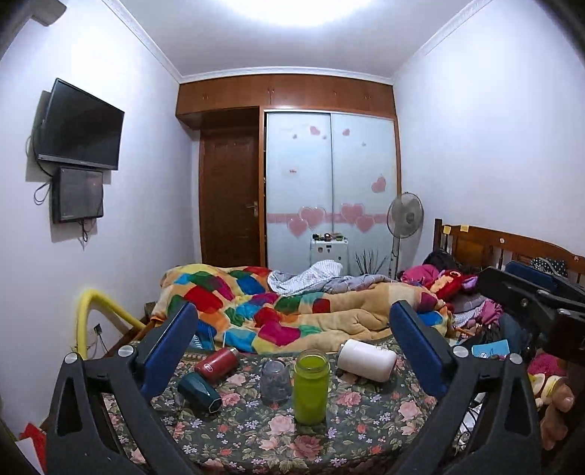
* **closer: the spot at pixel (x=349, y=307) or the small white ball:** not in this picture
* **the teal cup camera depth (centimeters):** 37
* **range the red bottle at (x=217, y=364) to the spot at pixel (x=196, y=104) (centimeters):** 260
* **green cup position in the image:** (x=311, y=387)
